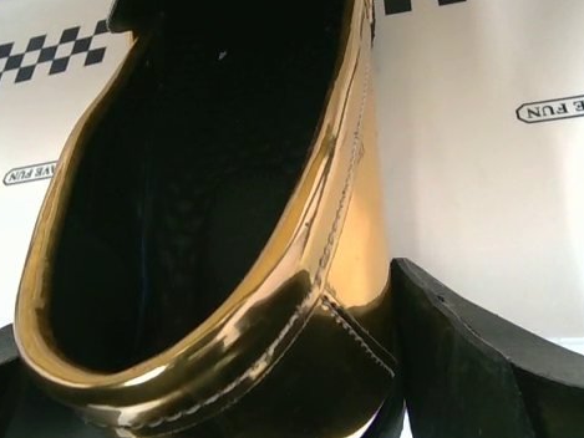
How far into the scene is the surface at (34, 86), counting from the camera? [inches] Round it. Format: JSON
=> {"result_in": 10}
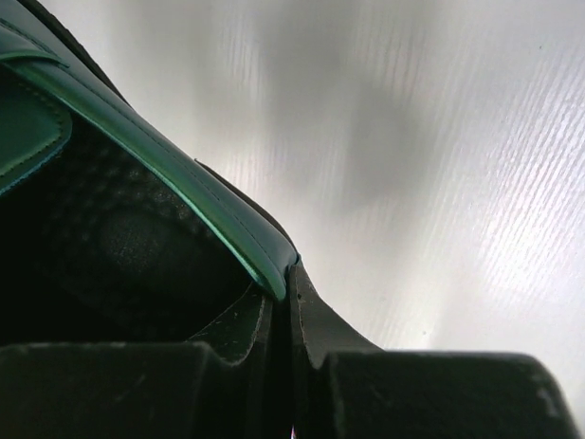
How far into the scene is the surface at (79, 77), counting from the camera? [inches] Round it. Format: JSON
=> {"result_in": 5}
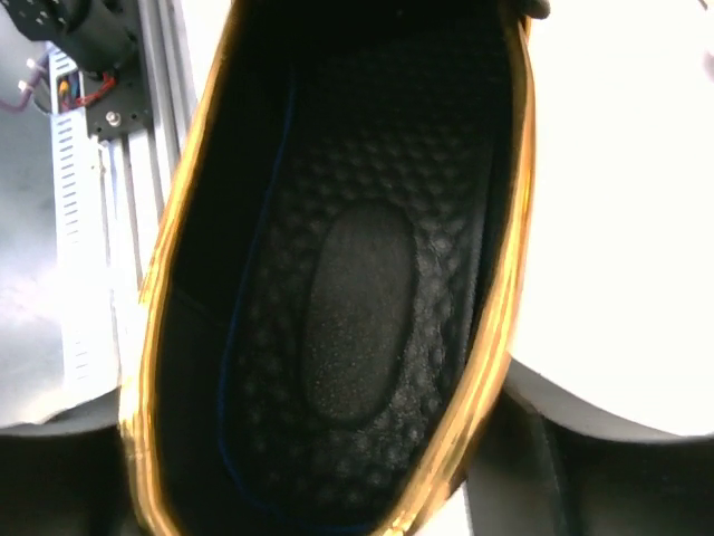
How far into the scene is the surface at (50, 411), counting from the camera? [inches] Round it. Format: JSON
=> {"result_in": 15}
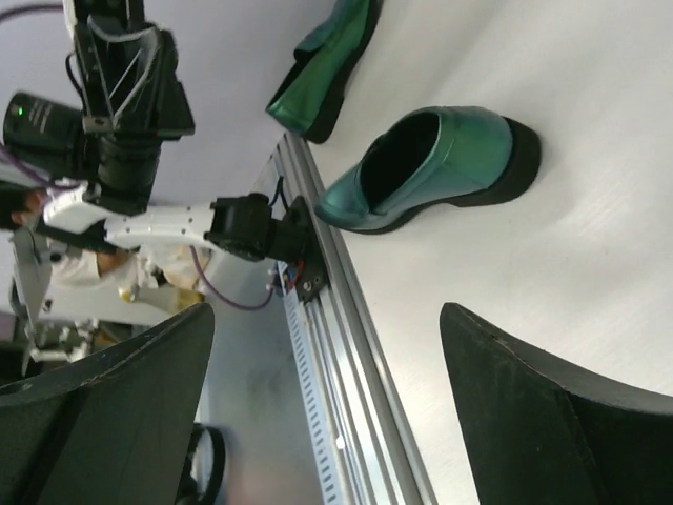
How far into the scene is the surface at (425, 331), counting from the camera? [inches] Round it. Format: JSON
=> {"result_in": 16}
